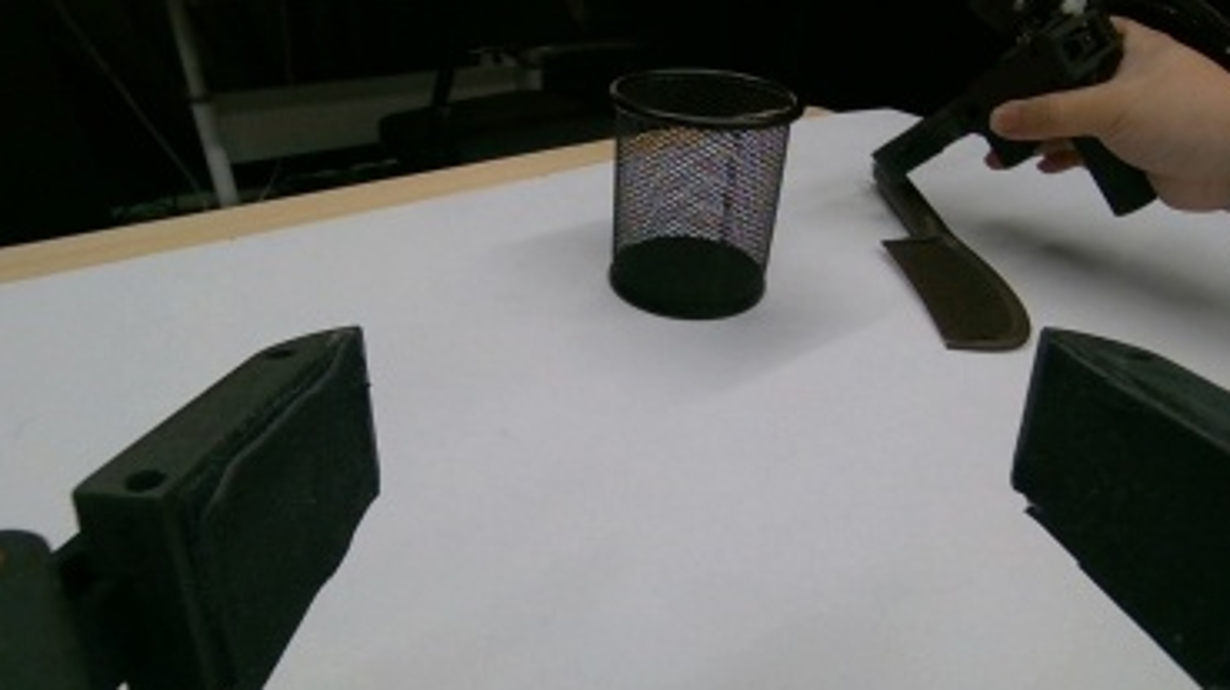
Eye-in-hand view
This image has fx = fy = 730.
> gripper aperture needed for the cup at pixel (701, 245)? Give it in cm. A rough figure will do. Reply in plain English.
The real-world width of the cup at pixel (701, 245) is close to 8 centimeters.
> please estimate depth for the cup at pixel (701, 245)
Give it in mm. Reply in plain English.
The depth of the cup at pixel (701, 245) is 338 millimeters.
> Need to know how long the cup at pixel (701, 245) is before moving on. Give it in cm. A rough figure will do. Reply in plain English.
The longest measurement of the cup at pixel (701, 245) is around 13 centimeters.
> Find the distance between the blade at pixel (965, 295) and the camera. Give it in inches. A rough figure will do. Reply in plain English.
From where the picture was taken, the blade at pixel (965, 295) is about 15 inches away.
